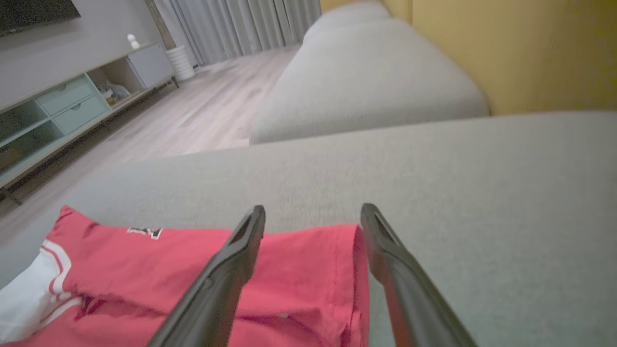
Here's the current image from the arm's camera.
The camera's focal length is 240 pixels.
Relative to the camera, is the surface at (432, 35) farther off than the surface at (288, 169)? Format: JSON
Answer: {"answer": true}
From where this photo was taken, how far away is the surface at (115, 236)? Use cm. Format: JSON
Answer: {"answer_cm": 28.0}
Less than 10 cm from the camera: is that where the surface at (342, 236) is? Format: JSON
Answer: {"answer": false}
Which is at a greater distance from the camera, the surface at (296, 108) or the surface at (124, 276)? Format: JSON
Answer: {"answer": "surface at (296, 108)"}
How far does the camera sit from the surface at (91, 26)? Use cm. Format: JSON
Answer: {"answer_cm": 205.6}
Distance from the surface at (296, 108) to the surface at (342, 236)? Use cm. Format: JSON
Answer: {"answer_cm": 45.9}
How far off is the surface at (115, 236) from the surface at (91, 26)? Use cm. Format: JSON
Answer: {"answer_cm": 296.9}
